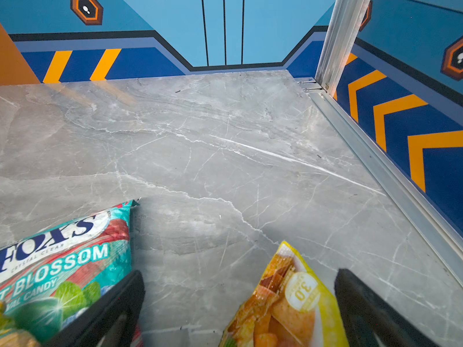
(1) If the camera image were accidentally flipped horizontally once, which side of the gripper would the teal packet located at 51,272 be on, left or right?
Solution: Right
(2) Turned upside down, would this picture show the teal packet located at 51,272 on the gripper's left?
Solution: No
